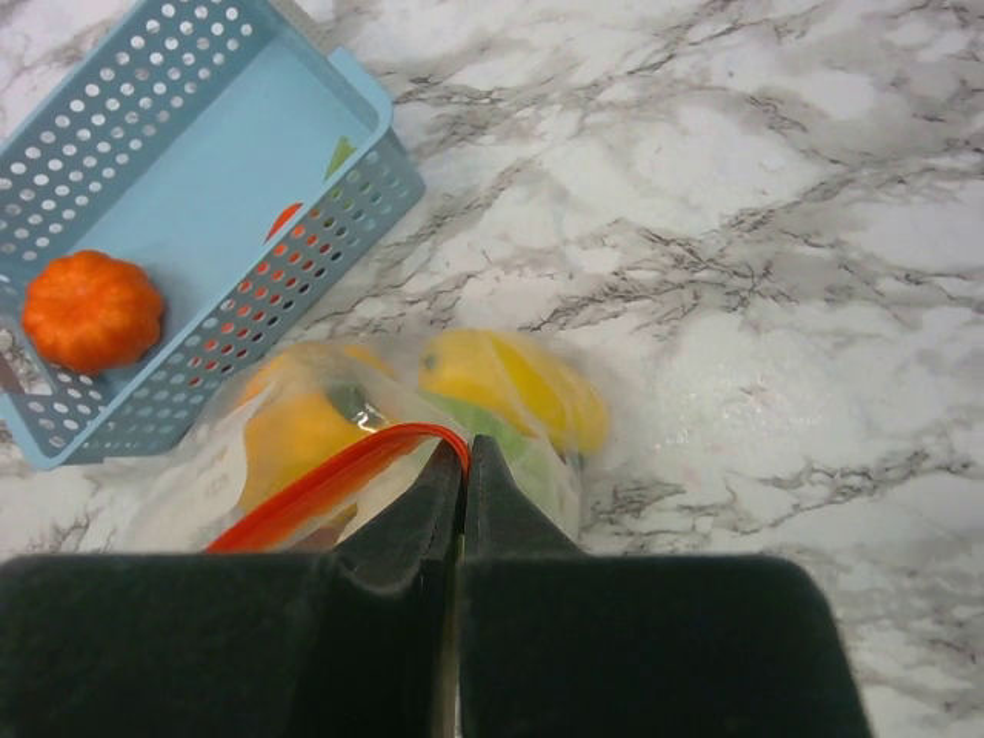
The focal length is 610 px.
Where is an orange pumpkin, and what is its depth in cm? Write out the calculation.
Pixel: (94, 308)
Endpoints: (73, 370), (112, 258)
Size in the image = sqrt((112 - 73)**2 + (370 - 258)**2) = 119 px
True size ~ 7.9 cm
Distance = focal length * true size / size in the image = 610 * 7.9 / 119 = 40.5 cm
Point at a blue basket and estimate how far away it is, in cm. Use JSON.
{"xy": [206, 116], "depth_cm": 46.1}
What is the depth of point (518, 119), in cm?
39.9
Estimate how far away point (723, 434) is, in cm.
33.6
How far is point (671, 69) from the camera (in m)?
0.38
